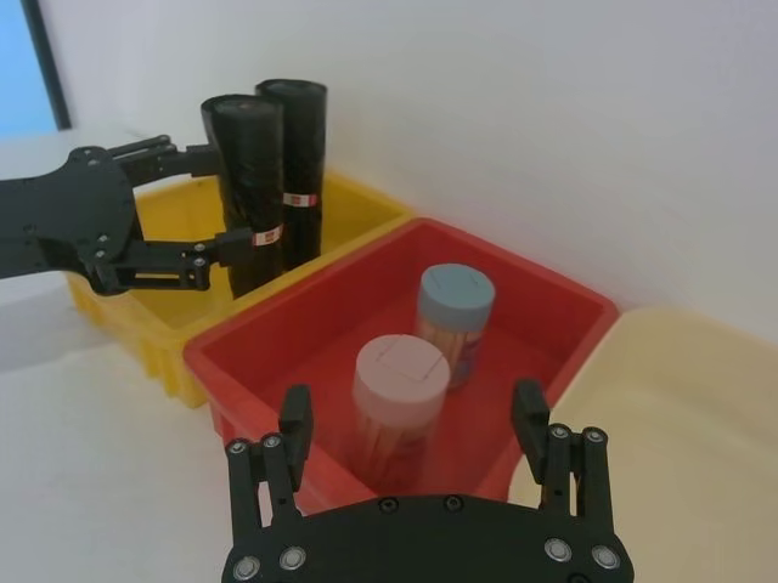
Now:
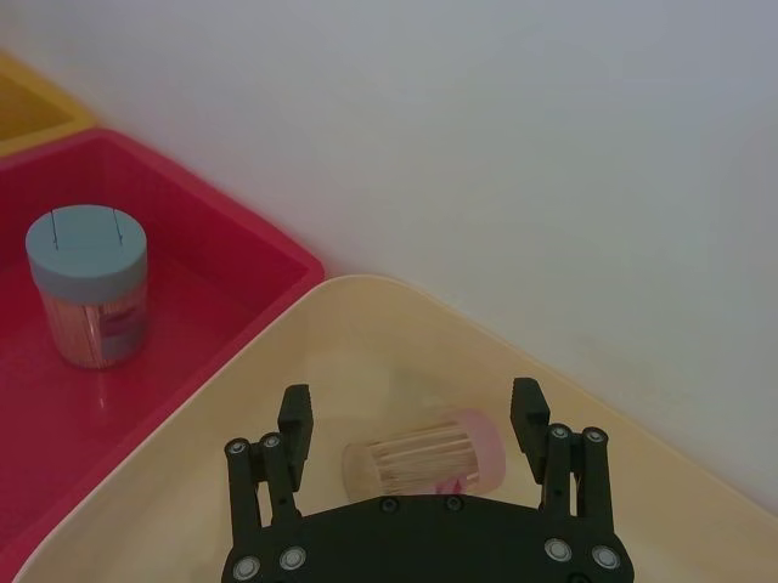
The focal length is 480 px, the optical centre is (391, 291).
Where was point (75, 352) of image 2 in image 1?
hidden
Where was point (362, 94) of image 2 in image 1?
[650, 162]
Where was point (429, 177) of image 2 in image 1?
[716, 219]
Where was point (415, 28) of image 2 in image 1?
[704, 107]
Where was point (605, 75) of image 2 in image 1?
out of view
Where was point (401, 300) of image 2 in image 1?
[691, 328]
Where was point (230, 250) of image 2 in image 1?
[526, 299]
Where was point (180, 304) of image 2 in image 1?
[485, 345]
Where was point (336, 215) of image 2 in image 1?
[616, 264]
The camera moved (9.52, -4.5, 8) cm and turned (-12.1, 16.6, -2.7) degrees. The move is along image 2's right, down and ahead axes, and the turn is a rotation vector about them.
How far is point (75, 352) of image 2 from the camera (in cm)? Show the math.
Same point in image 1: hidden, so can't triangulate
Depth by eye: about 24.5 cm
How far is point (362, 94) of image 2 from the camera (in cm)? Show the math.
Same point in image 1: (650, 162)
Lens distortion: small
Without the rotation = (650, 162) rotated by (12.1, -16.6, 2.7) degrees = (511, 75)
Disparity in x = 511 - 362 = 149 px
Pixels from centre = 511 - 391 = 120 px
Depth = (focal length * move right - pixels from centre * move ahead) / disparity = (480 * 9.52 - 120 * 8) / 149 = (4569.6 - 960) / 149 = 3609.6 / 149 = 24.2 cm
